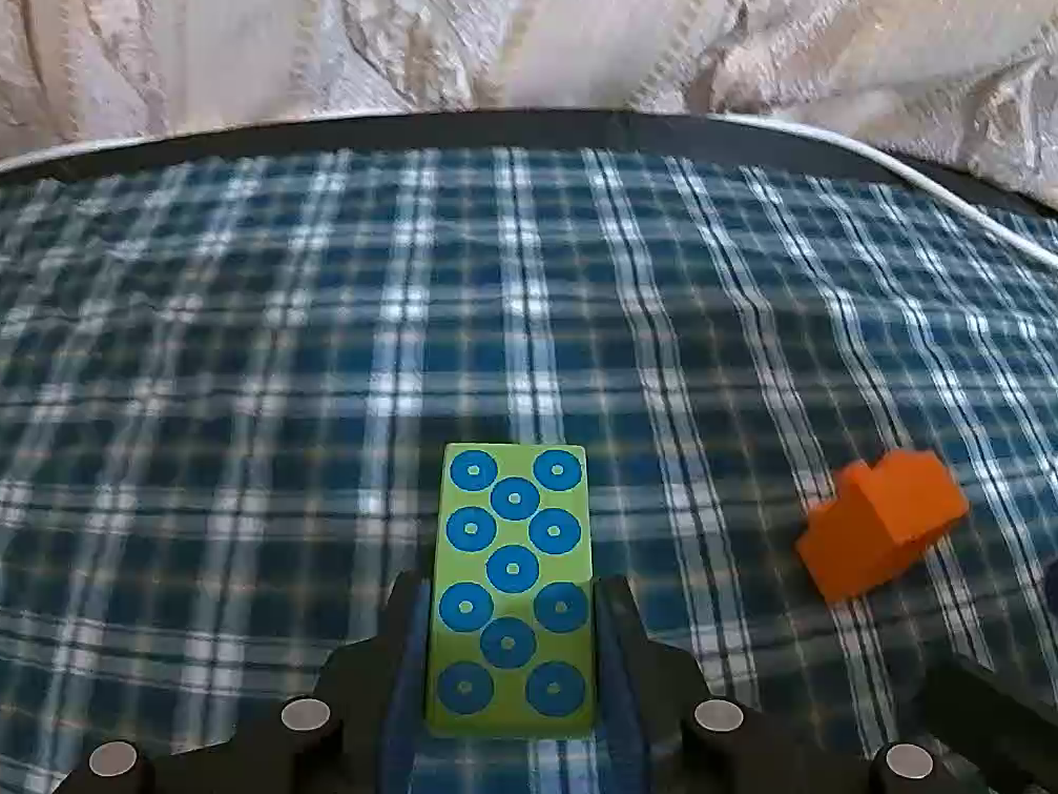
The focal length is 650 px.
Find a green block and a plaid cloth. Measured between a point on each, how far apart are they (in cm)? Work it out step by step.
Green block: at (514, 552), depth ~ 12.0 cm
Plaid cloth: at (41, 471), depth ~ 15.2 cm
Difference in the image plane ~ 13.7 cm
Depth difference = 15.2 - 12.0 = 3.2 cm
Distance = sqrt(difference in the image plane**2 + depth difference**2) = sqrt(13.7**2 + 3.2**2) = 14.1 cm
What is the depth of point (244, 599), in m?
0.137
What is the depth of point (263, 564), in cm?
14.3
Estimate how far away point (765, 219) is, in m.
0.247
